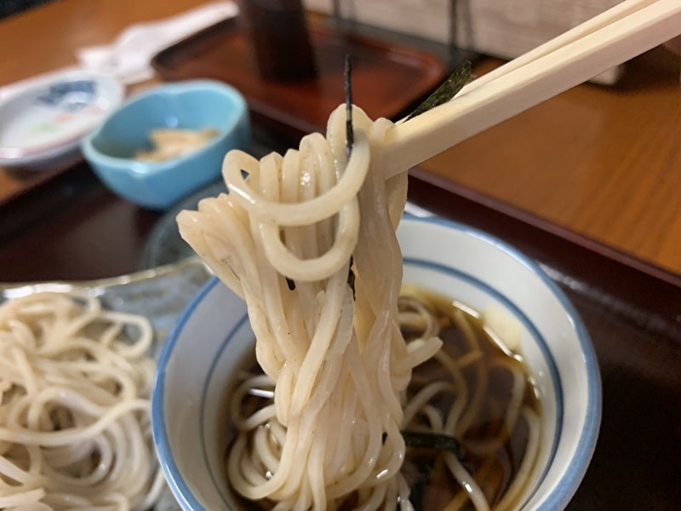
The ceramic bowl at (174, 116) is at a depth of 54.9cm.
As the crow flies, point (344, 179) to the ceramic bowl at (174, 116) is 26.6cm.
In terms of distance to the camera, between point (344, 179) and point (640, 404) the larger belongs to point (640, 404).
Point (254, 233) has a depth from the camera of 31.6cm.
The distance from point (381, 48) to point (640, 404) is 27.1cm.
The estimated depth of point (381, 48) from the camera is 55.4cm.
